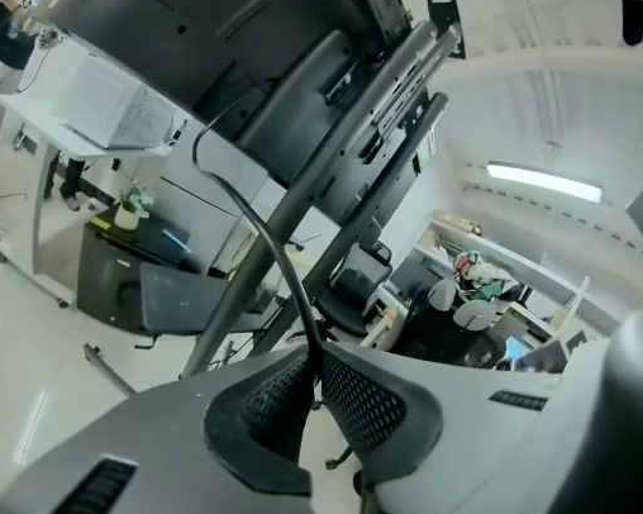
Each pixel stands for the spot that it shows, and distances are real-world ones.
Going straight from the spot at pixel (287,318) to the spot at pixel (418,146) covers six hundred millimetres.
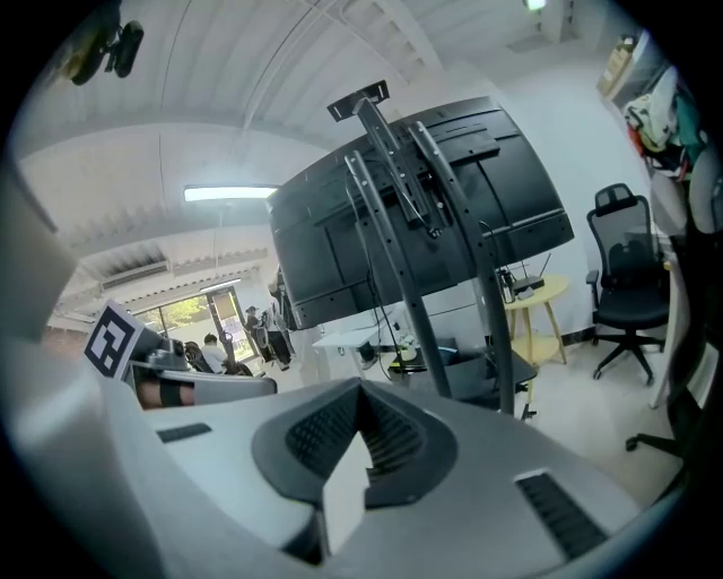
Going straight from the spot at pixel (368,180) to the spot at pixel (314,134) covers one thousand nine hundred thirty millimetres.
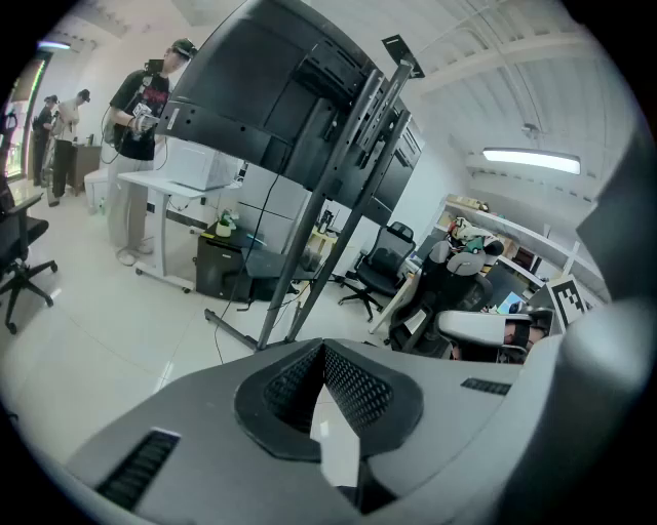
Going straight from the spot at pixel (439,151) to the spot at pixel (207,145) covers three thousand thirty-seven millimetres.
